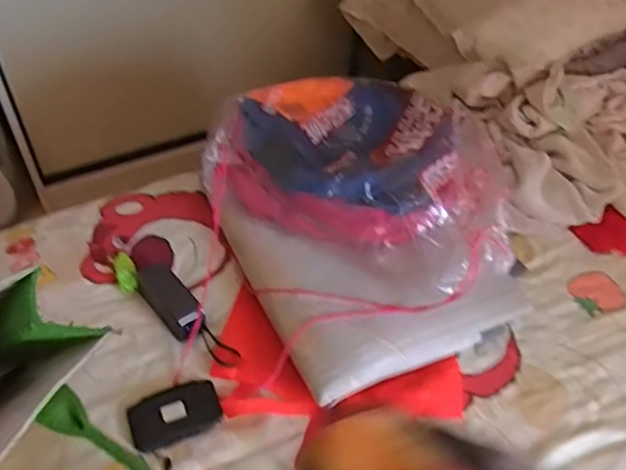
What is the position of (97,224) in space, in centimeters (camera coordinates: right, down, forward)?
(-38.0, -1.8, 107.2)

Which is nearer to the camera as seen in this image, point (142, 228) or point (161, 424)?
point (161, 424)

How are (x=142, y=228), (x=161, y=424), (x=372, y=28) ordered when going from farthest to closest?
(x=372, y=28) → (x=142, y=228) → (x=161, y=424)

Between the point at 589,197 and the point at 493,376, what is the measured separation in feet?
1.329

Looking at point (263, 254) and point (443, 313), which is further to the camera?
point (263, 254)

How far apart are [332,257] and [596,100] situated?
638 mm

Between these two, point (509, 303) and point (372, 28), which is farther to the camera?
point (372, 28)

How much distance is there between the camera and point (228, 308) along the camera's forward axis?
0.983 meters

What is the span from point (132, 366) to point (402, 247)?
439 mm

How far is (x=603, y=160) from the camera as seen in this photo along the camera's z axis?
3.687 ft

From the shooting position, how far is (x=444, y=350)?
922 millimetres

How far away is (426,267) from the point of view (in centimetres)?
89.7

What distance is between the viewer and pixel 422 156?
86.7cm

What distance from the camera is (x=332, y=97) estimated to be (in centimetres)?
103.8

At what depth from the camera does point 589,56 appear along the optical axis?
1.383m

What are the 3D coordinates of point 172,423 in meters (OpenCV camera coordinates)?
(-0.193, 0.259, 0.839)

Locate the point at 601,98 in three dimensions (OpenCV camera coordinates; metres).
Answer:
(0.560, -0.265, 1.185)

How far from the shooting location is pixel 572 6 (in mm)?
1245

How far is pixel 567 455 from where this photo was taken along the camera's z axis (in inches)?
33.18

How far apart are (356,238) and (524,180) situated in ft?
1.243

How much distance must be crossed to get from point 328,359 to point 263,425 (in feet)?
0.422

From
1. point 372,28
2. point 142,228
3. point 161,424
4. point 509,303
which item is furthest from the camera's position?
point 372,28

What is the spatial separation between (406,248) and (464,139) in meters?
0.243
